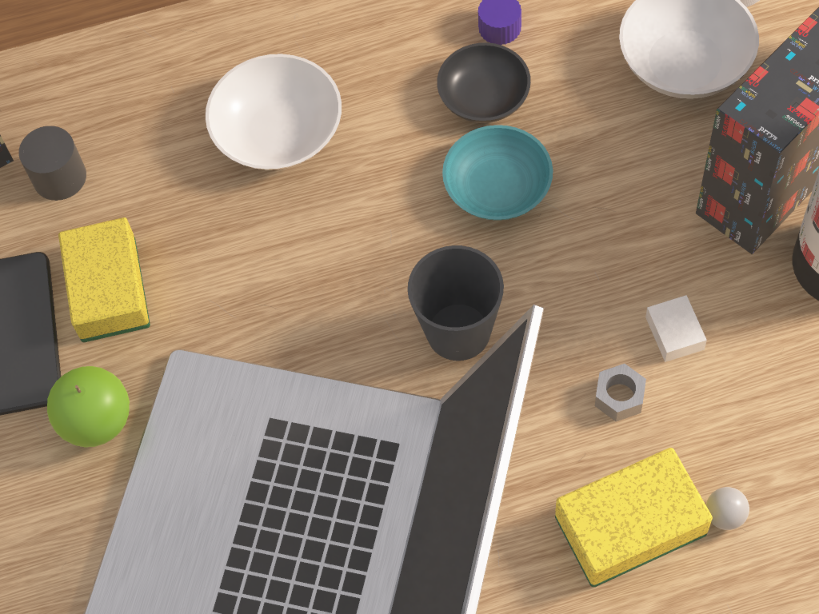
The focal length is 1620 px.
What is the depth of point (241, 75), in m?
1.482
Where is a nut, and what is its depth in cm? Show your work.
Pixel: (625, 379)
Opposite edges: (616, 421), (624, 363)
Apparent size = sqrt((624 - 616)^2 + (421 - 363)^2) = 59 px
True size ≈ 4.8 cm
Distance = focal length * true size / apparent size = 1620 * 4.8 / 59 = 131.8 cm
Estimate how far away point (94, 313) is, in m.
1.366
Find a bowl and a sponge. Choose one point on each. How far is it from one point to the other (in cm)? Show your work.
Bowl: at (497, 172), depth ≈ 144.4 cm
Sponge: at (103, 280), depth ≈ 138.0 cm
Gap in the image plane ≈ 35.4 cm
Depth gap = 144.4 - 138.0 = 6.4 cm
Straight-line distance = sqrt(gap in the image plane^2 + depth gap^2) = sqrt(35.4^2 + 6.4^2) = 36.0 cm
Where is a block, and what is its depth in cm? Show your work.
Pixel: (676, 328)
Opposite edges: (664, 302), (687, 354)
Apparent size = sqrt((687 - 664)^2 + (354 - 302)^2) = 57 px
True size ≈ 4.8 cm
Distance = focal length * true size / apparent size = 1620 * 4.8 / 57 = 136.4 cm
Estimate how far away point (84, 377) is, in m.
1.314
